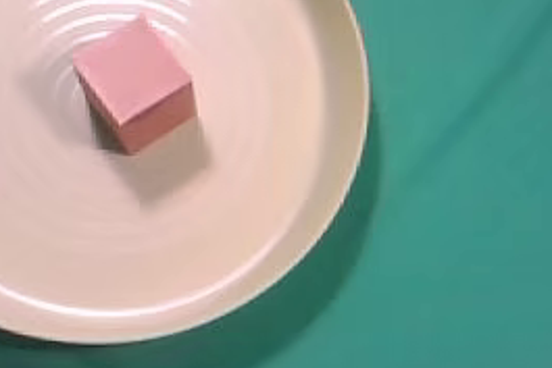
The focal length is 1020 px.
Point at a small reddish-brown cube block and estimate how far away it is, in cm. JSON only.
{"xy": [136, 86], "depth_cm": 35.3}
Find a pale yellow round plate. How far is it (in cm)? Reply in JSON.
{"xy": [276, 177], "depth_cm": 37.8}
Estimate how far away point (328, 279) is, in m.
0.38
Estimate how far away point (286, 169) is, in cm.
37.9
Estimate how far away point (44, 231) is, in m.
0.36
